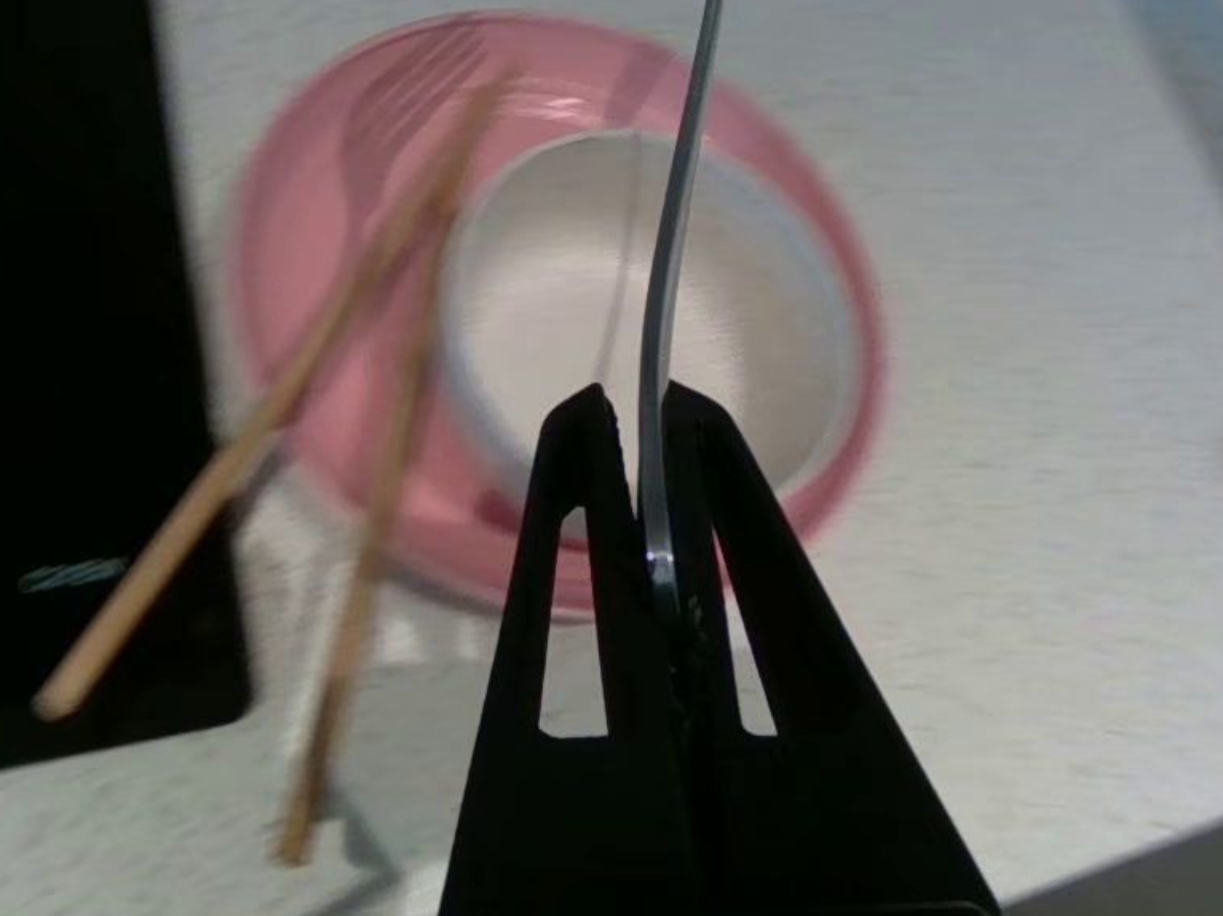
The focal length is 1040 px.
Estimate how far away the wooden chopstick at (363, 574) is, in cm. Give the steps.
Actual span ≈ 20.5 cm
Edges: (291, 866), (468, 157)
Span in pixels = √((468 - 291)² + (866 - 157)²) = 731 px
Depth = focal length · actual span / span in pixels = 1040 · 20.5 / 731 = 29.2 cm
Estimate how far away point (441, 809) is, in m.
0.273
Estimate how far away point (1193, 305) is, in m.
0.409
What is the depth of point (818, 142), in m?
0.390
